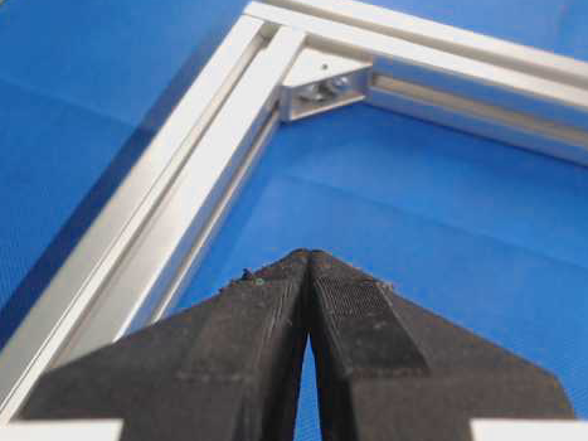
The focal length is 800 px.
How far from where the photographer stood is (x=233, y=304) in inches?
4.28

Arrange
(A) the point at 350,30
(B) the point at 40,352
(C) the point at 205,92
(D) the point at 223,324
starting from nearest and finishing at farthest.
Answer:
(D) the point at 223,324 → (B) the point at 40,352 → (C) the point at 205,92 → (A) the point at 350,30

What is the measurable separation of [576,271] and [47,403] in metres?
0.26

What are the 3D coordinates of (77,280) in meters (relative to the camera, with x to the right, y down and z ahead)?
(-0.065, 0.018, 0.242)

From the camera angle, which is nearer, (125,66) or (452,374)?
(452,374)

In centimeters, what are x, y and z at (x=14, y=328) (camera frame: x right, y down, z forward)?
(-9.2, 3.5, 26.3)

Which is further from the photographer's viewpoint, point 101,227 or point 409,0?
point 409,0

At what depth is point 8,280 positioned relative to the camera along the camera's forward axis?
276 mm

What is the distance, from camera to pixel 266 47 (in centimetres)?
34.4

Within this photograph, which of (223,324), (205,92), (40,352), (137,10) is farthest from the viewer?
(137,10)

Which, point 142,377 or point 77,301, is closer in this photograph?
point 142,377

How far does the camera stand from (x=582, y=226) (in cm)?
31.1

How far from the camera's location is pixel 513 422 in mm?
68

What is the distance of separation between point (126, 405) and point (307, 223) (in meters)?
0.23

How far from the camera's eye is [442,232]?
0.30 m

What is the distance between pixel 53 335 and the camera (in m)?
0.23

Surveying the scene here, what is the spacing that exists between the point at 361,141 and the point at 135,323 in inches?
5.35

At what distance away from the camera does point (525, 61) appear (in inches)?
13.05

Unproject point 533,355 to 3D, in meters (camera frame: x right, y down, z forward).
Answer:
(0.081, 0.046, 0.270)

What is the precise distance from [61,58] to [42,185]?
0.08 metres

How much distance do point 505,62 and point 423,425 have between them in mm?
289

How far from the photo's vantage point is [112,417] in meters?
0.07

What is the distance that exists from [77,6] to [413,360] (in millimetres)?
342
